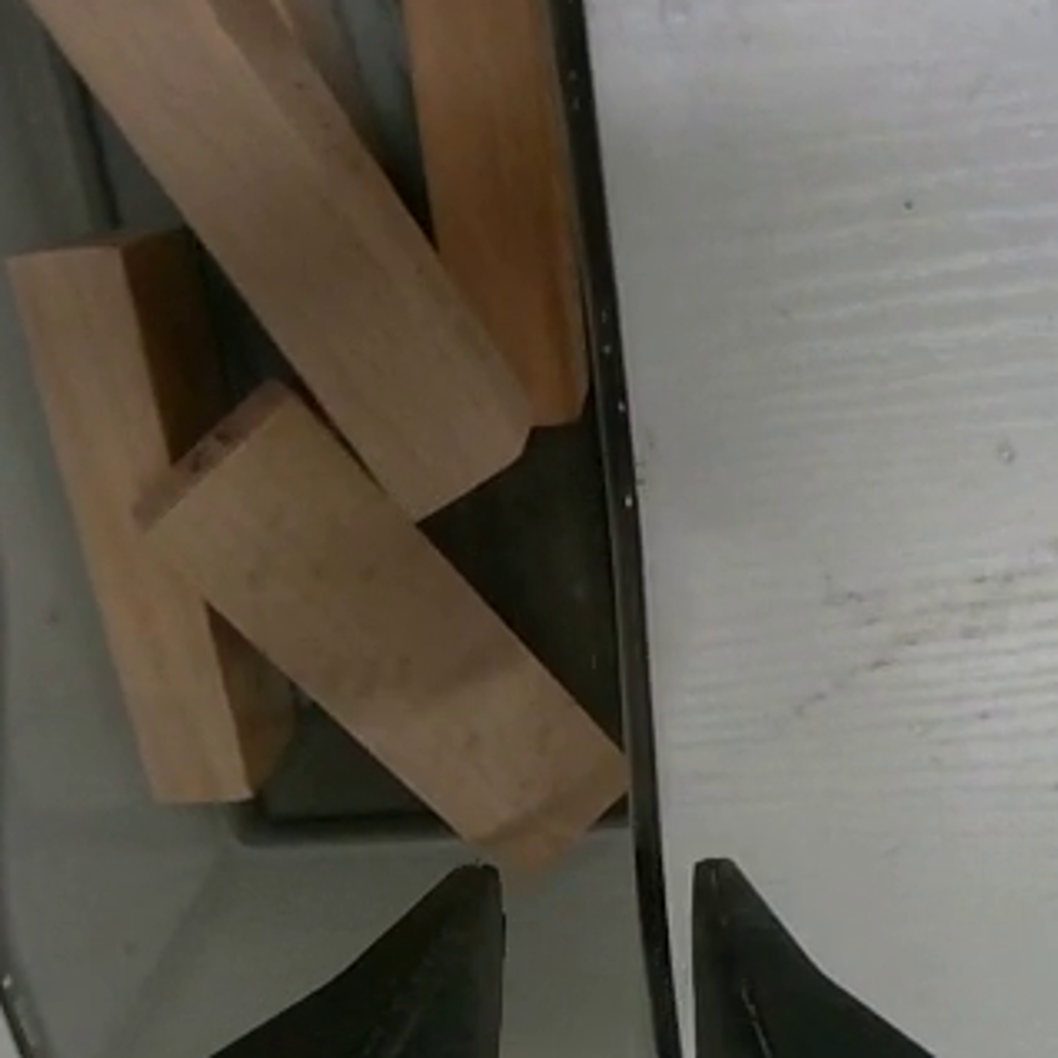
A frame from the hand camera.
The longest measurement of the plank at 271,517 is around 74 millimeters.
To fit around the plank at 271,517, the fingers should spread 25 millimeters.
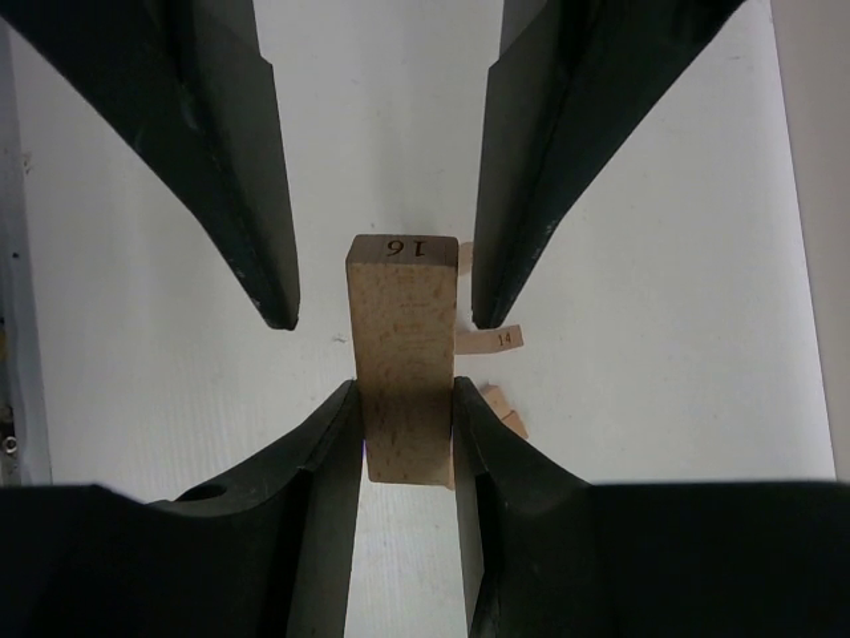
To fit around the light tan wood block at 403,275, the fingers should spread 24 millimeters.
